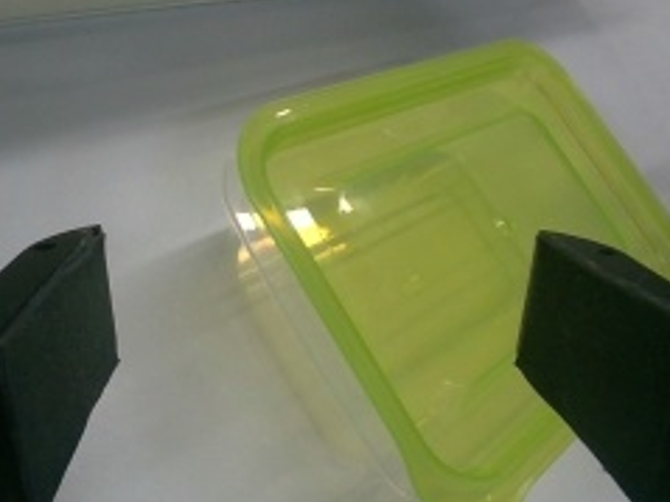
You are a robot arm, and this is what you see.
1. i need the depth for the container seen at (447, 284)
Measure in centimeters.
about 23.0 cm
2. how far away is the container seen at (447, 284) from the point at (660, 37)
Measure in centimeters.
about 29.7 cm
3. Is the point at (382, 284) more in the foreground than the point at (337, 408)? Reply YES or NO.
NO
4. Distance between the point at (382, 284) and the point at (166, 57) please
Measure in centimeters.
about 10.9 cm
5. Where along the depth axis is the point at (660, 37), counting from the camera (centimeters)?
about 42.2 cm
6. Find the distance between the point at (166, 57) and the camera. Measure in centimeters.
about 21.2 cm
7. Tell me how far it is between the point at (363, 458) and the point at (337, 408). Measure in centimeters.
about 1.7 cm
